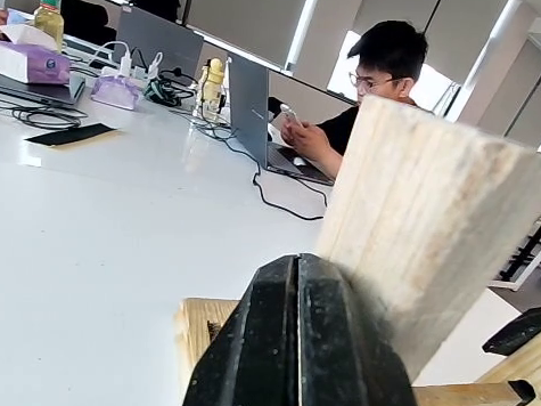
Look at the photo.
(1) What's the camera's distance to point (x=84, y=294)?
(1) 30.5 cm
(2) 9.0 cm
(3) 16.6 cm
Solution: 1
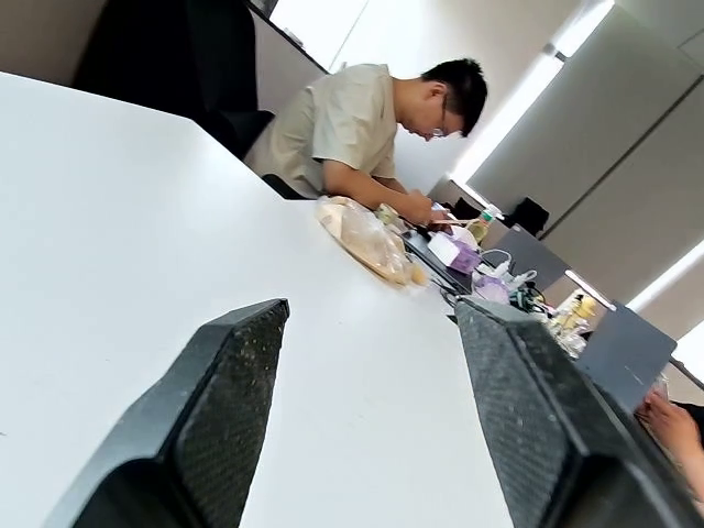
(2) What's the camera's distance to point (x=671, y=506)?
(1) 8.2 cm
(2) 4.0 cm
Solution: 2
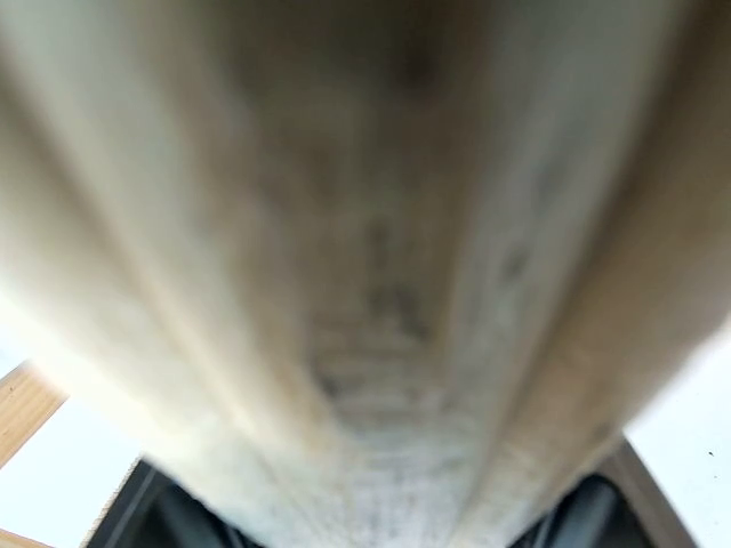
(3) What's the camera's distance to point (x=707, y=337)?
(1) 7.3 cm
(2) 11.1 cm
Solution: 1
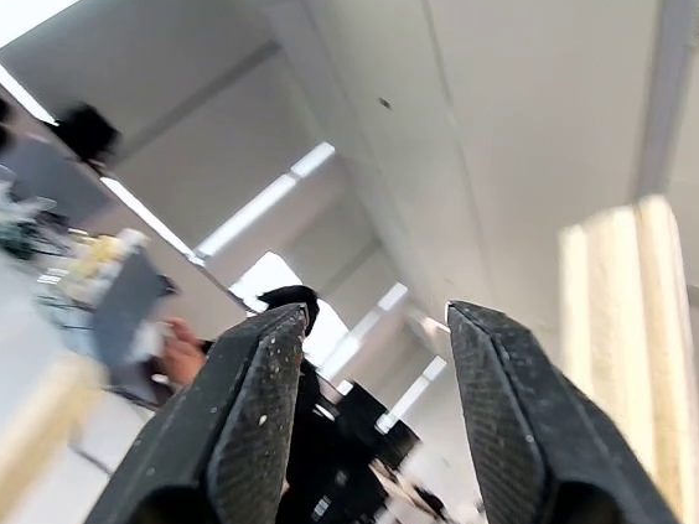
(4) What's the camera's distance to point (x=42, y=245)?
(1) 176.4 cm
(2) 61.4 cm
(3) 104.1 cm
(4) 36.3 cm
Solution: 3
